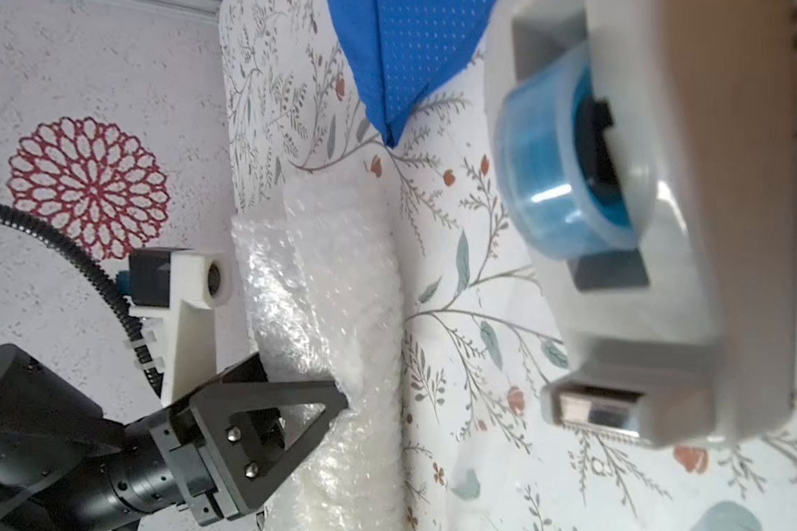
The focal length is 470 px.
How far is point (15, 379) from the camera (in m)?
0.244
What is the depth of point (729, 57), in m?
0.099
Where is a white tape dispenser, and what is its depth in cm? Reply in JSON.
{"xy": [637, 53], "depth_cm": 9.2}
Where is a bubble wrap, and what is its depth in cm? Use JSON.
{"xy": [314, 250], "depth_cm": 21.3}
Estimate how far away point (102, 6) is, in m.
0.594
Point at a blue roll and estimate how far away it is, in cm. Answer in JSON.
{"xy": [567, 223], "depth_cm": 10.4}
